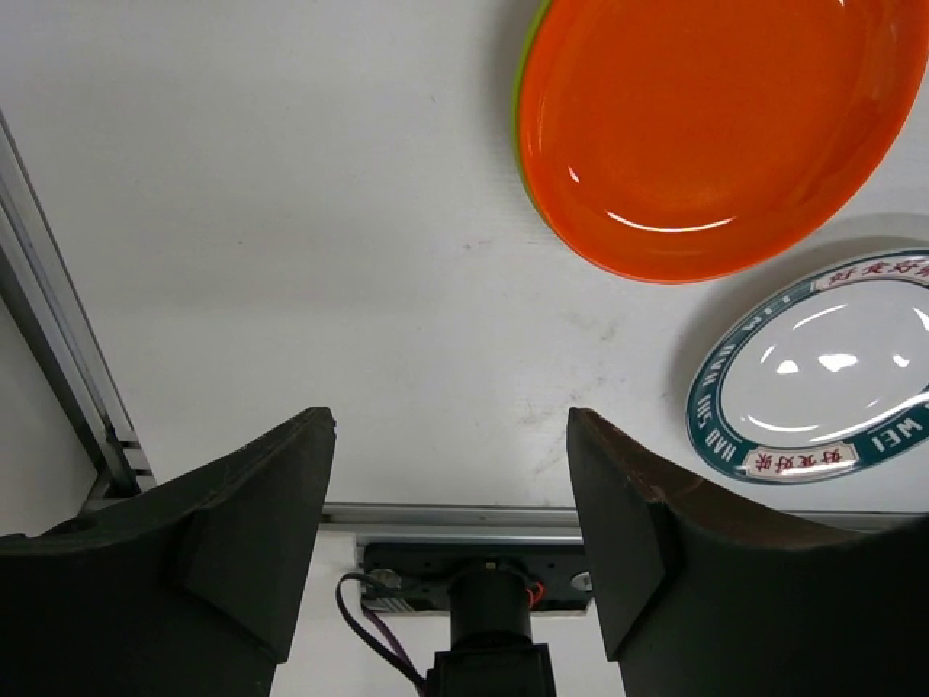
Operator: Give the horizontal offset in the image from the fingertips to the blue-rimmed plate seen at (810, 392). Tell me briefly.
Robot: 21.9cm right, roughly.
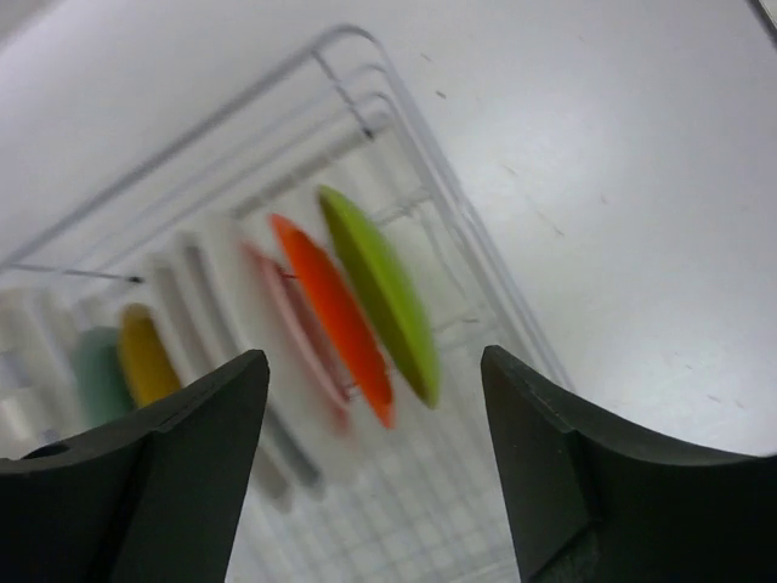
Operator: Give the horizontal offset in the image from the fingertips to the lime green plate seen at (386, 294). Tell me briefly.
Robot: 0.3cm right, roughly.
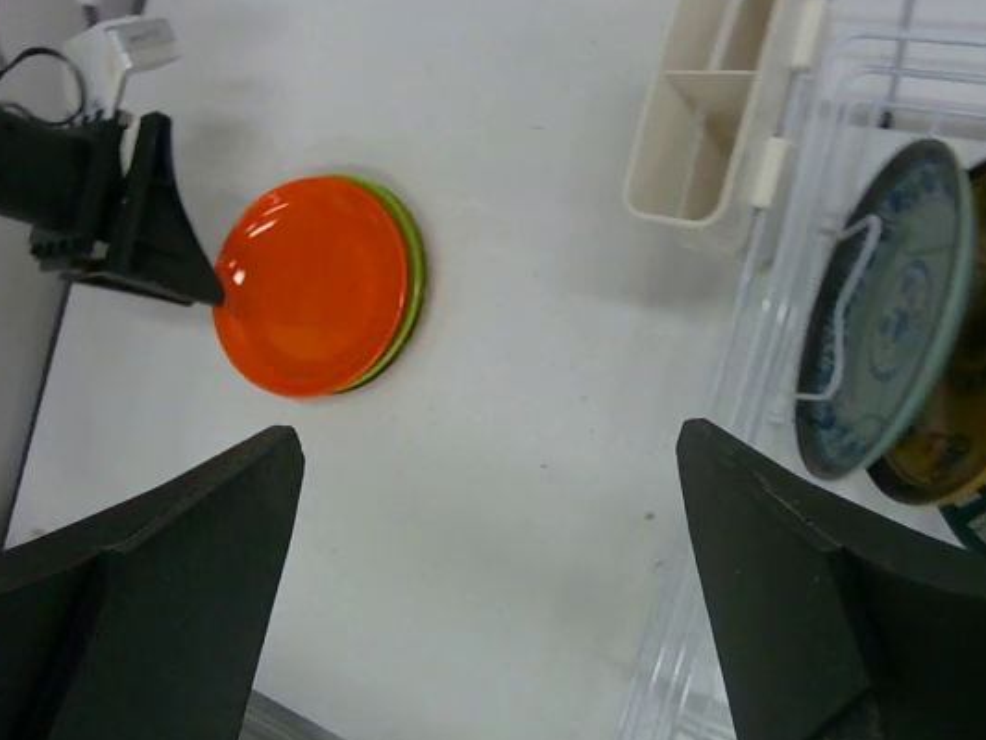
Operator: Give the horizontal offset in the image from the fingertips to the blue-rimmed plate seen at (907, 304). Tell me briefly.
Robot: 15.9cm right, roughly.
